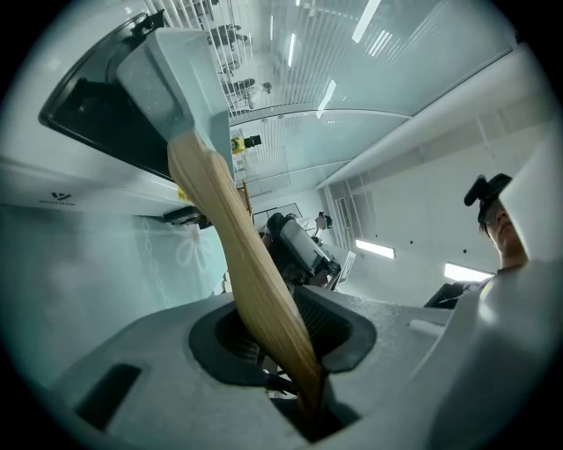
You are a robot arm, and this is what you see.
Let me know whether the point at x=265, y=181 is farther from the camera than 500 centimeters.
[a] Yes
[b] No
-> [b] No
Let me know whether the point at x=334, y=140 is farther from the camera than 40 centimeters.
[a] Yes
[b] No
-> [a] Yes
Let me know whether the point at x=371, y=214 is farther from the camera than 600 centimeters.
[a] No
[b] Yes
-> [a] No
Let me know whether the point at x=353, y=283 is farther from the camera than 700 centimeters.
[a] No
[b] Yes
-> [a] No
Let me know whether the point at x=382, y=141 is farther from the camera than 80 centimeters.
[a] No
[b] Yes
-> [b] Yes
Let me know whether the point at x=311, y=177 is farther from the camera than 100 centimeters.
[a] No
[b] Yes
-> [b] Yes
